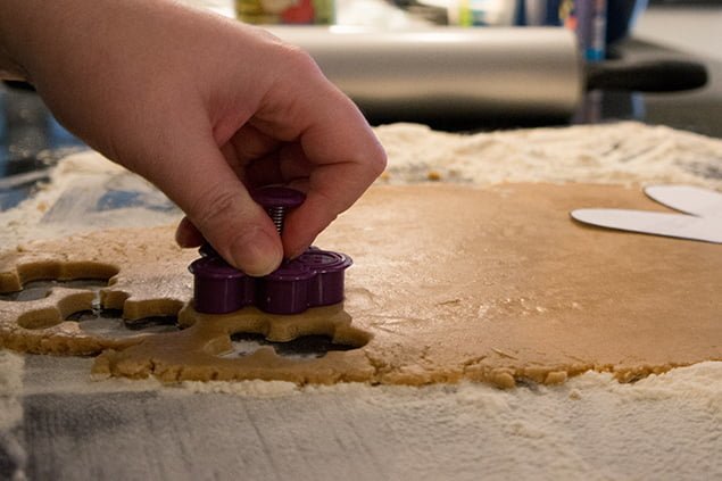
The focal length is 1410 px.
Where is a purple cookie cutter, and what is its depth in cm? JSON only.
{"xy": [277, 284], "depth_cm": 51.9}
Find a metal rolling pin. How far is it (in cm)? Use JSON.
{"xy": [448, 69], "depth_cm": 98.1}
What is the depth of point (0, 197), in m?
0.723
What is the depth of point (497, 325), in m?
0.522
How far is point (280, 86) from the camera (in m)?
0.499
